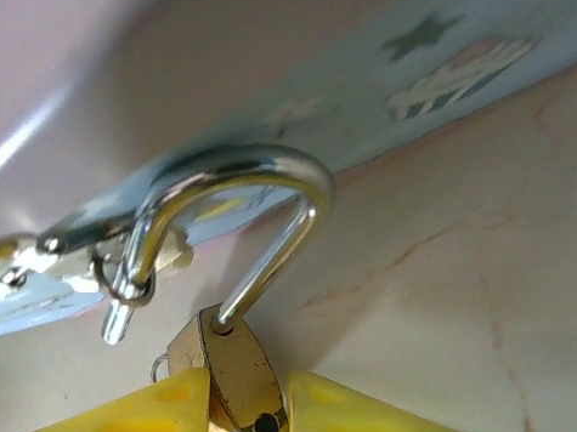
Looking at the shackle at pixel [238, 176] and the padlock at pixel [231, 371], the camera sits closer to the shackle.
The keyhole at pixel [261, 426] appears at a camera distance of 0.09 m.
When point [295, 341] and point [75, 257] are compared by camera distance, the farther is point [295, 341].
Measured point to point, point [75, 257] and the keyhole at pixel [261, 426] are 0.05 m apart.
